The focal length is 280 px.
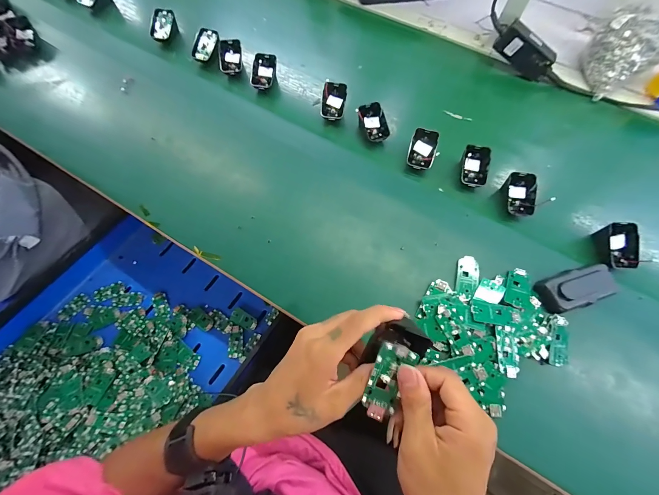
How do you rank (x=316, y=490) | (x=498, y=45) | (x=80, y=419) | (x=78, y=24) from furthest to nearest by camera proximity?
(x=78, y=24) → (x=498, y=45) → (x=80, y=419) → (x=316, y=490)

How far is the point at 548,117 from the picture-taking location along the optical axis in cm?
63.7

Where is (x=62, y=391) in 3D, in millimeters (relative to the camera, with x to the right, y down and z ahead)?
(-498, 268, 528)

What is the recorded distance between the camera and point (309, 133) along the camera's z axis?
1.757 feet

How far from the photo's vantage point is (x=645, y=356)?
0.403m

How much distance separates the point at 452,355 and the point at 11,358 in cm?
82.9

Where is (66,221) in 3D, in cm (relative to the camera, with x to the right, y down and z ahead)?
(-52.8, -5.2, 56.8)

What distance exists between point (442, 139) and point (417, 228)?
0.203 metres

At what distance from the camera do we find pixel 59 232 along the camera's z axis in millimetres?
566

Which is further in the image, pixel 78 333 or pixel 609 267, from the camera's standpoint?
pixel 78 333

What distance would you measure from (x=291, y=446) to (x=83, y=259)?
0.577 metres

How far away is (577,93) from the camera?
1.966 ft

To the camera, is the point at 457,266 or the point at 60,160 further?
the point at 60,160

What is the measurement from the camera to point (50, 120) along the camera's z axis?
1.859 feet

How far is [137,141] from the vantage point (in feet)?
1.722

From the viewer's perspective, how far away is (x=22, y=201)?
0.528 meters

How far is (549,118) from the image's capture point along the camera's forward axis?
2.091 feet

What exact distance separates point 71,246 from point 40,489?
499 mm

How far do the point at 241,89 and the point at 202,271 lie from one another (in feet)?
1.336

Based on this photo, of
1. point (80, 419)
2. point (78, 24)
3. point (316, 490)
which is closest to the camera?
point (316, 490)

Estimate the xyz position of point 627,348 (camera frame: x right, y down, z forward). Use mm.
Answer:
(428, 145, 406)

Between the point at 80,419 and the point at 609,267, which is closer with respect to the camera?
the point at 609,267

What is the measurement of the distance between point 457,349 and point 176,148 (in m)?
0.562
